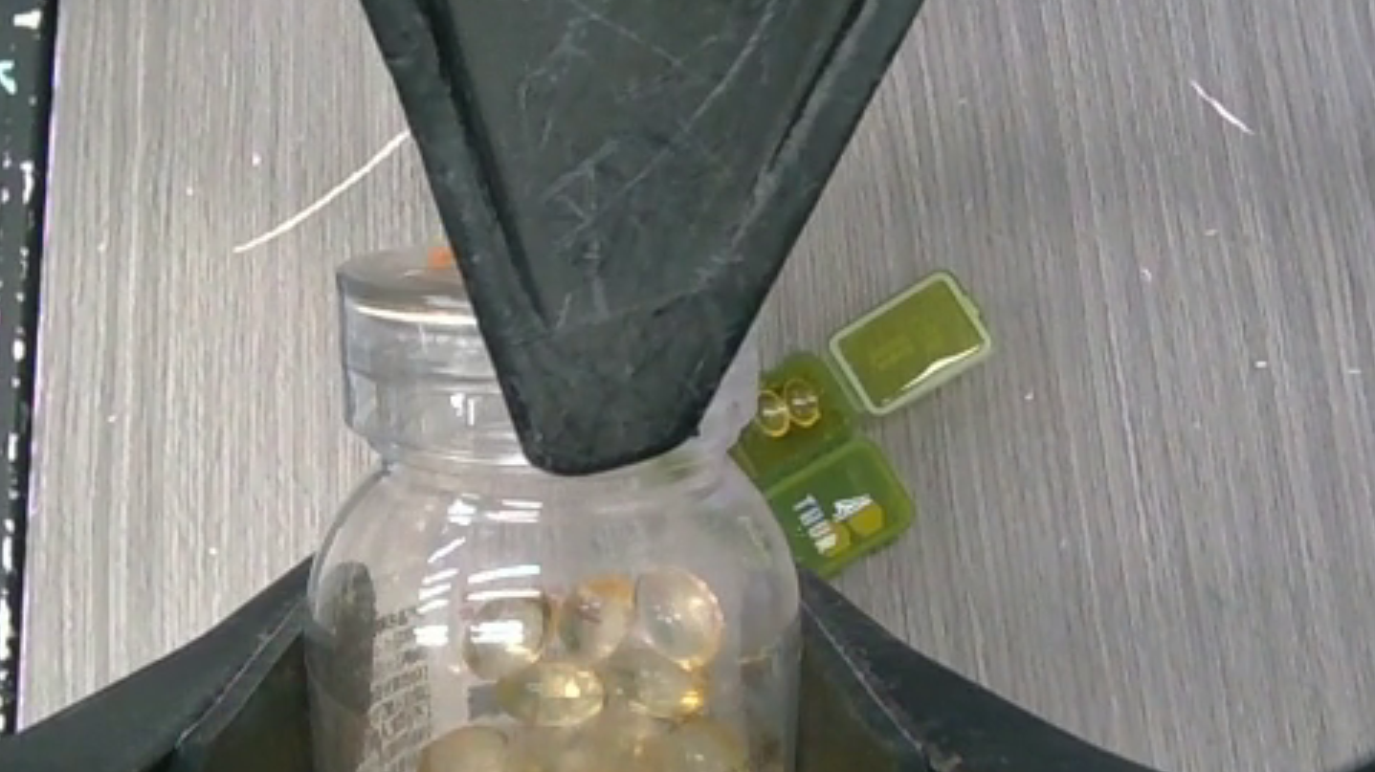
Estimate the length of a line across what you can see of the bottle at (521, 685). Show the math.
True size ≈ 4.7 cm
Opposite edges: (311, 685), (796, 685)
Size in the image = 796 - 311 = 485 px
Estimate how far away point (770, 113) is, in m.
0.077
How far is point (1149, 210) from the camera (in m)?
0.344
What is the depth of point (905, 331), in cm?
31.5
